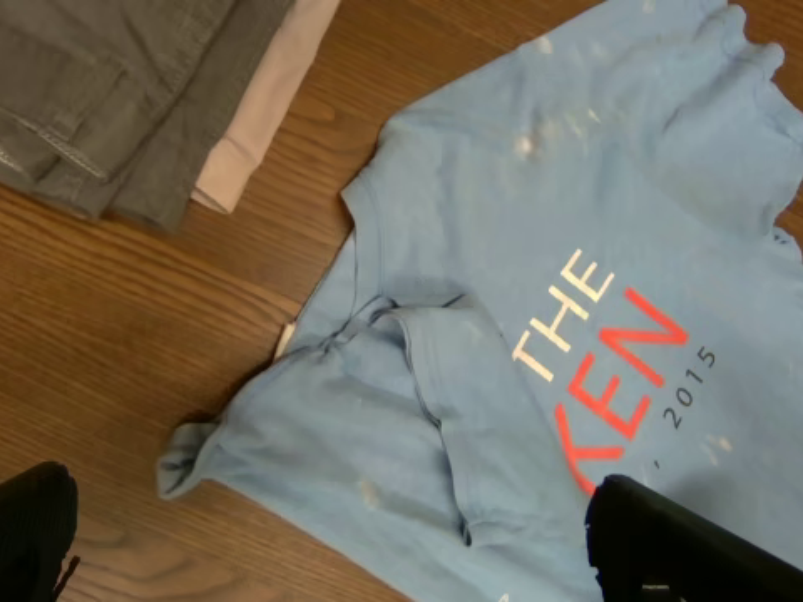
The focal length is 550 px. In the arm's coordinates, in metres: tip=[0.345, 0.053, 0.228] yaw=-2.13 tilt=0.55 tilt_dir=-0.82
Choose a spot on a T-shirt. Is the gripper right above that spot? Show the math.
T-shirt: at (574, 326)
Going straight down, the gripper lands at: (274, 387)
Gap right in the image ≈ 0.195 m
Gap up in the image ≈ 0.039 m
Image right, in the arm's axes = (cos(yaw), sin(yaw)) = (cos(-2.13), sin(-2.13)) = (-0.531, -0.848)
Image up, in the arm's axes = (-sin(yaw), cos(yaw)) = (0.848, -0.531)
Move = gap right × image right + gap up × image up = 0.195 × (-0.531, -0.848) + 0.039 × (0.848, -0.531) = (-0.070, -0.186) m
New position = tip + move = (0.345, 0.053) + (-0.070, -0.186) = (0.275, -0.133) m
Distance to move = √((-0.070)² + (-0.186)²) = 0.199 m
Lined up (within 0.02 m)? 0.199 ≥ 0.02, so no
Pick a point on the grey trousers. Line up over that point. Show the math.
Grey trousers: at (64, 94)
Going straight down, the gripper lands at: (274, 387)
Gap right in the image ≈ -0.102 m
Gap up in the image ≈ 0.140 m
Image right, in the arm's axes = (cos(yaw), sin(yaw)) = (cos(-2.13), sin(-2.13)) = (-0.531, -0.848)
Image up, in the arm's axes = (-sin(yaw), cos(yaw)) = (0.848, -0.531)
Move = gap right × image right + gap up × image up = -0.102 × (-0.531, -0.848) + 0.140 × (0.848, -0.531) = (0.173, 0.012) m
New position = tip + move = (0.345, 0.053) + (0.173, 0.012) = (0.518, 0.065) m
Distance to move = √(0.173² + 0.012²) = 0.173 m
Lined up before moving (within 0.02 m)? 0.173 ≥ 0.02, so no
